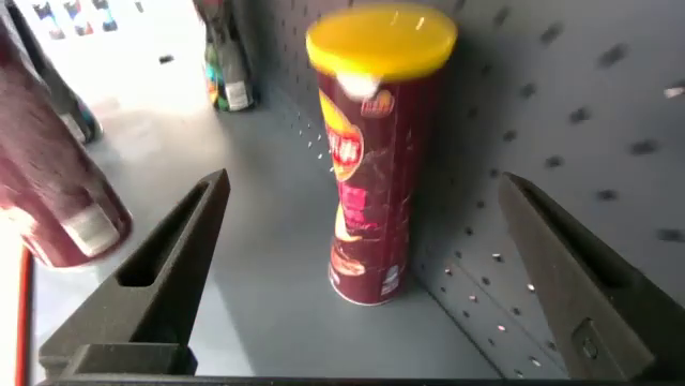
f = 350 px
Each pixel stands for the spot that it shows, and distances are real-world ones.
**Find the distance between pixel column 315, row 344 and pixel column 150, row 167.**
Approx. 29.4 centimeters

**Find the distance between pixel column 163, row 280 and pixel column 440, row 291.**
Approx. 25.9 centimeters

**Find the distance between pixel column 661, row 354 and pixel column 257, row 360.**
Approx. 26.5 centimeters

**Is it the case that pixel column 108, row 94 lies farther from the camera than pixel column 150, row 167? (yes/no)**
Yes

**Please verify whether the lens is less than 20 centimeters from pixel column 257, row 360. (yes/no)**
No

**Say the depth of pixel column 315, row 344.**
Approx. 28.2 centimeters

**Checking: how far is pixel column 440, row 291 from my camera right now?**
Approx. 29.6 centimeters

